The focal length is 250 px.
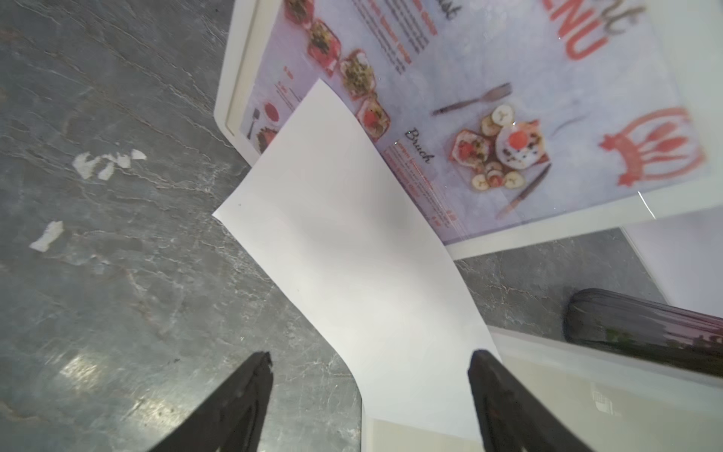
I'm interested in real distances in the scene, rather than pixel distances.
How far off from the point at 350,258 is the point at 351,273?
0.013m

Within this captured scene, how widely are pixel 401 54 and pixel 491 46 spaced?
32mm

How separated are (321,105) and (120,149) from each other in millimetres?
157

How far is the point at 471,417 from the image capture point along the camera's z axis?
16.2 cm

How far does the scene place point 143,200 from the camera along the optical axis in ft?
0.593

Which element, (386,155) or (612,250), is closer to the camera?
(386,155)

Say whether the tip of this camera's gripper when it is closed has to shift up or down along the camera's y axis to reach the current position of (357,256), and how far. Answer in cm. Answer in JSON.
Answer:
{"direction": "up", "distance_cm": 2.9}

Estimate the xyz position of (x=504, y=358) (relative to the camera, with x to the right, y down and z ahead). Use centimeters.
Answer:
(7.6, 6.9, 13.8)

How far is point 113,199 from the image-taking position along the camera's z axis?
0.572 ft

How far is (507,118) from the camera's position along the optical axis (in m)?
0.091

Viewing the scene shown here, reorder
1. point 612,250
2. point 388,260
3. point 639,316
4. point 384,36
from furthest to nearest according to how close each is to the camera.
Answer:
point 612,250, point 639,316, point 388,260, point 384,36

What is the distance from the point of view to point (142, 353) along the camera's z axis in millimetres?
174

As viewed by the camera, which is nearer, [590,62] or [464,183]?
[590,62]

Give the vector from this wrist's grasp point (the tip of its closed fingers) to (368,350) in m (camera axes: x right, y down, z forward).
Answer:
(0.003, 0.050, 0.118)

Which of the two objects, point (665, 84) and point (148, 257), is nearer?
point (665, 84)

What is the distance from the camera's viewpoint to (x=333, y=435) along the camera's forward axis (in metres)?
0.222

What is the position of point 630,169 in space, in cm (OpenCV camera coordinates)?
(8.4, -1.6, 8.0)

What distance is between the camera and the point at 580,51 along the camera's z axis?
7.2 centimetres

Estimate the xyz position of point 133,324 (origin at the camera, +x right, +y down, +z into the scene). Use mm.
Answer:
(-158, 65, 173)

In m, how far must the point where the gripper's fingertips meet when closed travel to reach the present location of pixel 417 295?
0.078

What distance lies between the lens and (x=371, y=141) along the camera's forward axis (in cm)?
12.9

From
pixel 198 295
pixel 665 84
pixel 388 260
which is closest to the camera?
pixel 665 84

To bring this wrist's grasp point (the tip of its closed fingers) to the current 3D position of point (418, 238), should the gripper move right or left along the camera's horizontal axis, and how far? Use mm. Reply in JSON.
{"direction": "right", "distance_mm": 31}

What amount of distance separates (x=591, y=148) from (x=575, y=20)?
0.036 m

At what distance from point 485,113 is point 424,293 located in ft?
0.344

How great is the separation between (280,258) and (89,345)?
127 mm

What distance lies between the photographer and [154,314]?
0.178 m
